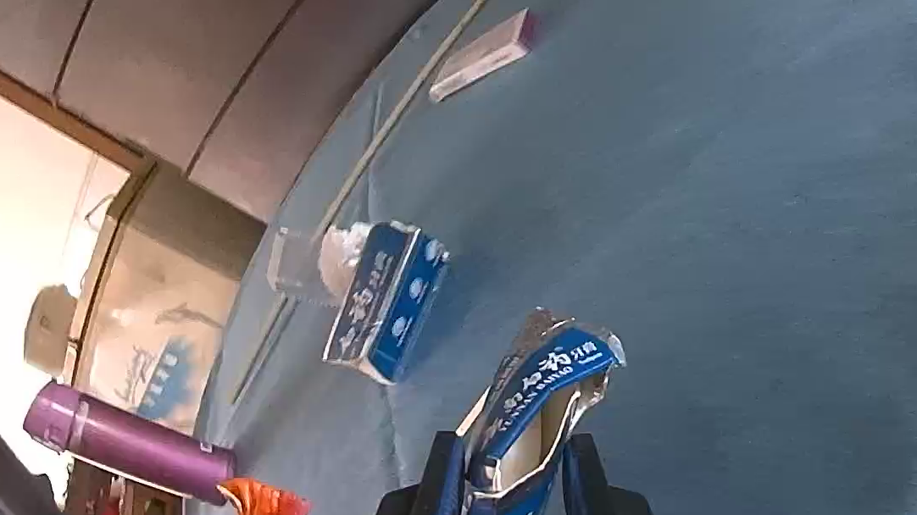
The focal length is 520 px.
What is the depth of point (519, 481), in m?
0.107
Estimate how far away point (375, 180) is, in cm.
43.1
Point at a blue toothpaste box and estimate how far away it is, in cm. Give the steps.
Pixel: (402, 265)
Edges: (361, 371), (416, 228)
Size in the image = √((416 − 361)² + (371 − 228)²) = 153 px
Physical size ≈ 8.0 cm
Depth = focal length × physical size / size in the image = 520 × 8.0 / 153 = 27.2 cm
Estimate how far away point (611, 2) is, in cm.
28.5
